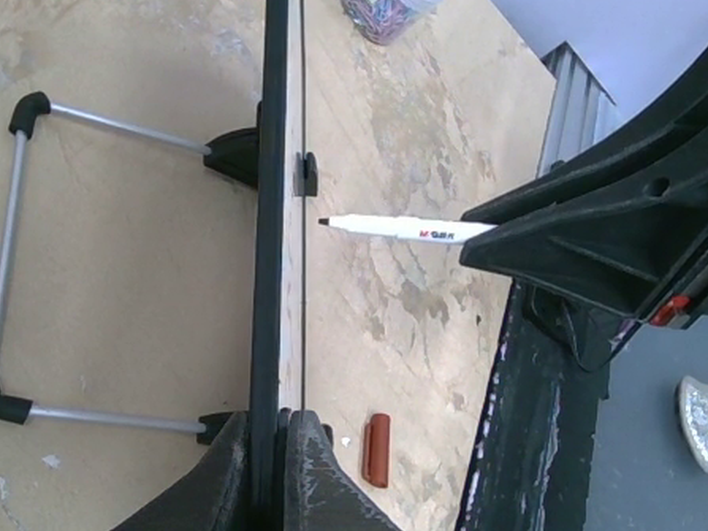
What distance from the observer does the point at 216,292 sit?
1.187 feet

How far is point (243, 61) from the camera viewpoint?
1.446 feet

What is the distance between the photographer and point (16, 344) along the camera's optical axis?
0.924 feet

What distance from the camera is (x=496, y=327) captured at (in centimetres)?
52.1

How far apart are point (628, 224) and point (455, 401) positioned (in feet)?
0.693

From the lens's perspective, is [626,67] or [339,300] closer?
[339,300]

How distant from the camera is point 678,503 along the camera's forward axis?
0.596 m

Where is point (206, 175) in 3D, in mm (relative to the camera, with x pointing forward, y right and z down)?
(387, -84, -51)

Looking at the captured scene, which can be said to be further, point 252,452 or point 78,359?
point 78,359

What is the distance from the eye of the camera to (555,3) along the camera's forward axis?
76.7 centimetres

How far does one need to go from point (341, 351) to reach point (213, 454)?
29.4 cm

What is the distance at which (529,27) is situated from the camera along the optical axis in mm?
793

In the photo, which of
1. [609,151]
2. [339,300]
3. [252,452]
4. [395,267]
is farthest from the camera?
[395,267]

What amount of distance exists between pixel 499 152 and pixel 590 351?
0.189 meters

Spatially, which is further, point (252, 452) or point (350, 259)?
point (350, 259)

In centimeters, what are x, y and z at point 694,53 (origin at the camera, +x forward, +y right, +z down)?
(76.2, 36.3, -22.5)

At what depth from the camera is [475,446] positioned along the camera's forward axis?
1.494 feet

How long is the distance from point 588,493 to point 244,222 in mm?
330

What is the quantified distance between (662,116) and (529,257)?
0.242 feet

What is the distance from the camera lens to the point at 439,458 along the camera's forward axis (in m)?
0.425

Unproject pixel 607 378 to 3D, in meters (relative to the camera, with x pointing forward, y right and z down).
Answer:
(0.585, 0.215, 0.096)

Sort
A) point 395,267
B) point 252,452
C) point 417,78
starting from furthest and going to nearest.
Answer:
point 417,78, point 395,267, point 252,452

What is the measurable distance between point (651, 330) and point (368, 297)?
38.2cm
